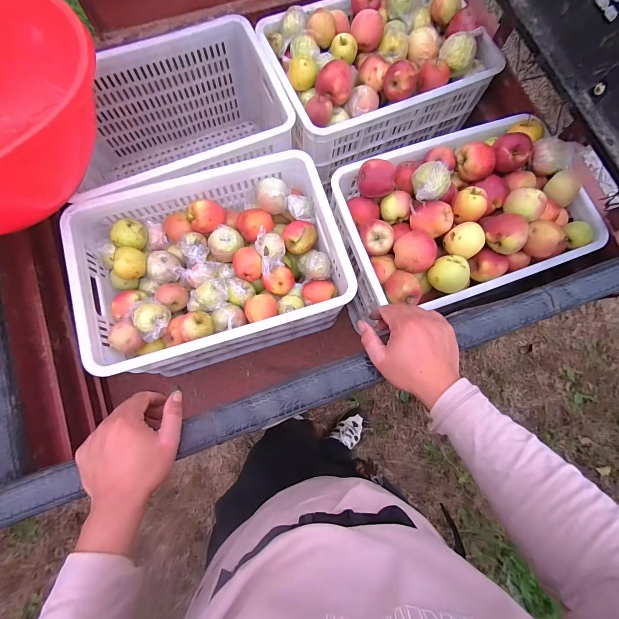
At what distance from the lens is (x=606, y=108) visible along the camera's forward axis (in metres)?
0.566

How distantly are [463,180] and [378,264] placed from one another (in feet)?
0.916

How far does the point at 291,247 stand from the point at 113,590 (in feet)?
1.998

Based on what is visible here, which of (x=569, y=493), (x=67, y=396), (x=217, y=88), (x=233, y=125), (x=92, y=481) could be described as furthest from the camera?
(x=233, y=125)

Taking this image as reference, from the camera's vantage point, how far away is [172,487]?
1.243m

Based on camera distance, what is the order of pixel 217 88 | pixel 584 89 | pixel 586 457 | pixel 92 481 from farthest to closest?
pixel 586 457 → pixel 217 88 → pixel 584 89 → pixel 92 481

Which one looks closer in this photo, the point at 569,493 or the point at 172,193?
the point at 569,493

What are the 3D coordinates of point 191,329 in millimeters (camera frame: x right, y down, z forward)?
(-229, 40, 622)

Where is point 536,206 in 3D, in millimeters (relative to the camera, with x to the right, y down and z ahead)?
(432, -196, 611)

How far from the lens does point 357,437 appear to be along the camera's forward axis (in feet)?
4.161

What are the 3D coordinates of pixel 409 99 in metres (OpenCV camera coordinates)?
(0.236, -0.496, 0.755)

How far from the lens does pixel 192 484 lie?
126.0 cm

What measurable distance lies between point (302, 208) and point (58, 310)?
0.615 m

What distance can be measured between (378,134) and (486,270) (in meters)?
0.438

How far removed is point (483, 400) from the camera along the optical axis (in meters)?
0.377

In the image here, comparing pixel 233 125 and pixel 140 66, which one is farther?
pixel 233 125

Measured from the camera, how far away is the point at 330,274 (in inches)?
28.30

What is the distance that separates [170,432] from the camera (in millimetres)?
396

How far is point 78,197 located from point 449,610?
2.688ft

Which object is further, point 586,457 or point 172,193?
point 586,457

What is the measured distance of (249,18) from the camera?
767 mm

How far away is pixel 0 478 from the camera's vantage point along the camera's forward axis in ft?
1.732

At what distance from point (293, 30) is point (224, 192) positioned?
413mm
